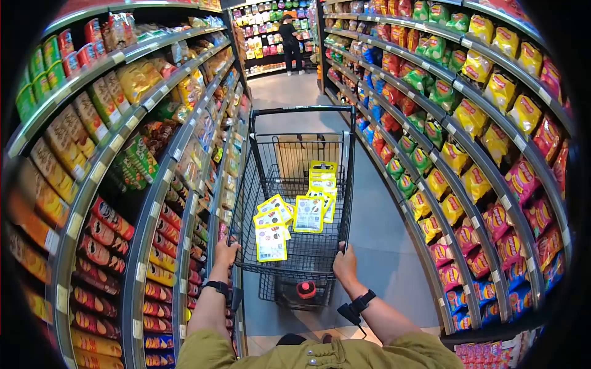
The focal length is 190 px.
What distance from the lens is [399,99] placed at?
4.320ft

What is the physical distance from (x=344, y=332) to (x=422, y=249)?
0.829 m

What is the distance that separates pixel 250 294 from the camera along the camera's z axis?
4.126 ft

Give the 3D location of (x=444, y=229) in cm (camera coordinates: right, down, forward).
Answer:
(101.4, 30.3, 92.2)

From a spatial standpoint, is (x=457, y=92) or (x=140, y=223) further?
(x=457, y=92)

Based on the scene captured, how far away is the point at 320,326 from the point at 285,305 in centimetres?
30.3

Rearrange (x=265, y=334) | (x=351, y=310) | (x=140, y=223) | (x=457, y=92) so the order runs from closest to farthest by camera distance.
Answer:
1. (x=351, y=310)
2. (x=140, y=223)
3. (x=457, y=92)
4. (x=265, y=334)

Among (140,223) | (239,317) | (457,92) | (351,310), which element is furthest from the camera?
(239,317)

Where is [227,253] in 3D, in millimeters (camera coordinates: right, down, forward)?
(-190, 209, 518)

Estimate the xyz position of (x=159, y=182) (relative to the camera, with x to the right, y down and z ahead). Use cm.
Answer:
(-56.9, -0.4, 67.8)

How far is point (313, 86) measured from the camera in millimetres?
3642

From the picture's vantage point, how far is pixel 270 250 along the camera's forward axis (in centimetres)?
70.3

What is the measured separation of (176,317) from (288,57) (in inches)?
213.63

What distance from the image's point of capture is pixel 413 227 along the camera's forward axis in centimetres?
126.8

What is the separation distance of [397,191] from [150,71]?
6.330ft

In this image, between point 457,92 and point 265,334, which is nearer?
point 457,92

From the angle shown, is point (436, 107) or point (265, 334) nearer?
point (436, 107)

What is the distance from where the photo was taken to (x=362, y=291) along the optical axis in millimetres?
375

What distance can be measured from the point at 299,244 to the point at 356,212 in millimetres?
786

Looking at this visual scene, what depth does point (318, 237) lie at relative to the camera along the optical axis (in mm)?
1226

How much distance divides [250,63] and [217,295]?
19.489 ft

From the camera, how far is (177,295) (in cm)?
59.5

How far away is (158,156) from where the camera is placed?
2.584ft
